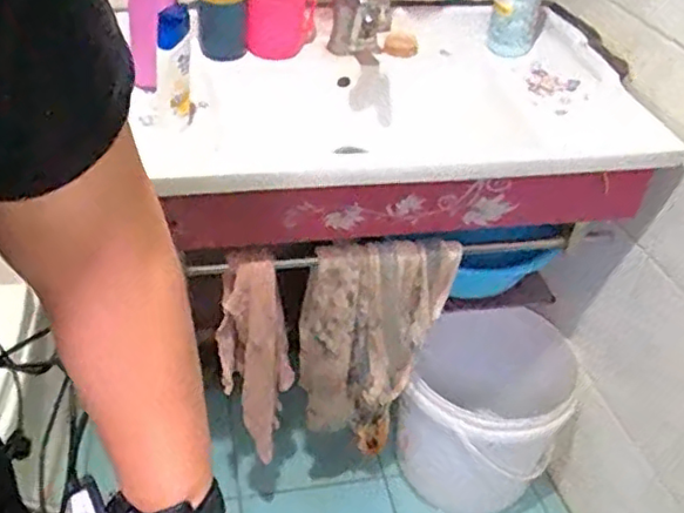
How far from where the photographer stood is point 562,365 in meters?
1.336

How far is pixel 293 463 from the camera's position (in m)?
1.432

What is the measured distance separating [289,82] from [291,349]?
0.448 metres

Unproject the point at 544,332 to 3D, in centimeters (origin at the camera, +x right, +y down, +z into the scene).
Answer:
(38.0, 14.3, 134.8)

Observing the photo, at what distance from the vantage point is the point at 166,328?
1.303 feet

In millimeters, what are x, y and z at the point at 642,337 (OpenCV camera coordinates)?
(482, 130, 1159)

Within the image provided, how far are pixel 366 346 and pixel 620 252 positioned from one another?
0.427 meters

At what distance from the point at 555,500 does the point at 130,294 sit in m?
1.209

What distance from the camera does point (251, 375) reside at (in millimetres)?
1080

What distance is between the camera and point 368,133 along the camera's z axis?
1.150m

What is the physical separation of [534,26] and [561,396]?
2.202 feet

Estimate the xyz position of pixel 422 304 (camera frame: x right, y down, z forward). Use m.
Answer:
(0.124, 0.074, 1.098)

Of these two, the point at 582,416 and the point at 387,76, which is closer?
the point at 387,76

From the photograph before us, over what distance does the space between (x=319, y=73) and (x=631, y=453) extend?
837 millimetres

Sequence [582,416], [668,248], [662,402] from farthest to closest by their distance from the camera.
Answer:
[582,416]
[662,402]
[668,248]

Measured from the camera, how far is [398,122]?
1.153 metres

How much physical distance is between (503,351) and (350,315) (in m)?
0.473

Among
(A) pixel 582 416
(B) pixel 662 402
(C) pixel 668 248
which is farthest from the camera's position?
(A) pixel 582 416

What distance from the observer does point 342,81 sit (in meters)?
1.181

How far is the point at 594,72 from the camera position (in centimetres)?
110.7

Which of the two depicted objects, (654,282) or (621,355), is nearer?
(654,282)

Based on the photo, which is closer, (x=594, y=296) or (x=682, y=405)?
(x=682, y=405)

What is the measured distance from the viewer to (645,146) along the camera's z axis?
98.7 cm
